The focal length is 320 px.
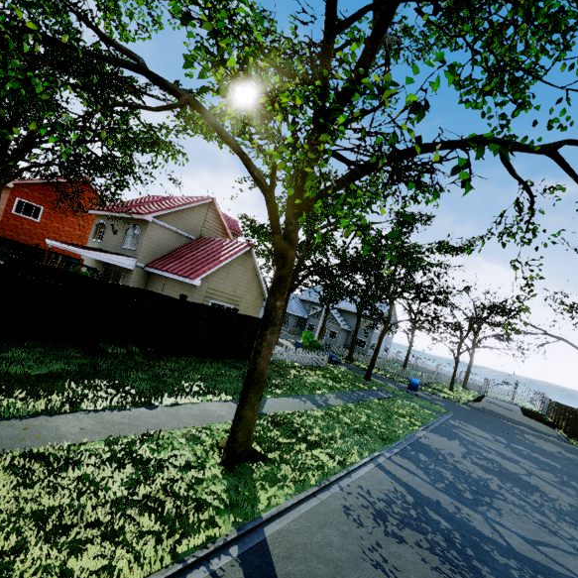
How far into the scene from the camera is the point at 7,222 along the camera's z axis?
26.6 m

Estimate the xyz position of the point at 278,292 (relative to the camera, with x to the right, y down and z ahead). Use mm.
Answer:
(-244, 96, 6711)

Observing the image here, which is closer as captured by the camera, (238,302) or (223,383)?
(223,383)

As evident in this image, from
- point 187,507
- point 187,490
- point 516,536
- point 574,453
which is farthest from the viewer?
point 574,453

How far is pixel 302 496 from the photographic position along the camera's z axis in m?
5.91

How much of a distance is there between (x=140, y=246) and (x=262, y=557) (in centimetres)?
1927

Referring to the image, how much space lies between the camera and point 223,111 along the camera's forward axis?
3.56 meters

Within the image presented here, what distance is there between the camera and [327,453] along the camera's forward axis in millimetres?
8292

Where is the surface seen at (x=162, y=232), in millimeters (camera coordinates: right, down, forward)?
(-8439, -3706, 20860)

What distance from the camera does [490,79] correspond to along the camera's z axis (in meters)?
4.96

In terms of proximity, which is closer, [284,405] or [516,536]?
[516,536]

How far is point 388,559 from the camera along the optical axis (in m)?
4.93

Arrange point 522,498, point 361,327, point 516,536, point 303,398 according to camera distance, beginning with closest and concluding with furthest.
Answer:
point 516,536 < point 522,498 < point 303,398 < point 361,327

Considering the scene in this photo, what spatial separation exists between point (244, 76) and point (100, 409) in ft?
22.3

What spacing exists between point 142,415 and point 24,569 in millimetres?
3952

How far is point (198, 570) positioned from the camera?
146 inches

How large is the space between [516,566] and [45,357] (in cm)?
1105

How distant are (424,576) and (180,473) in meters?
4.18

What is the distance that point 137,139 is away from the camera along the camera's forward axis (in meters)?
11.7

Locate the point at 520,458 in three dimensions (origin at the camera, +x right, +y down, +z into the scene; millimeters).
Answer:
(10493, 7718, 14506)

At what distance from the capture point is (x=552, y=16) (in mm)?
4458

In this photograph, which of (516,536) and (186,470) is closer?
(186,470)

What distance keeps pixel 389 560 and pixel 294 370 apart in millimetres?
13379
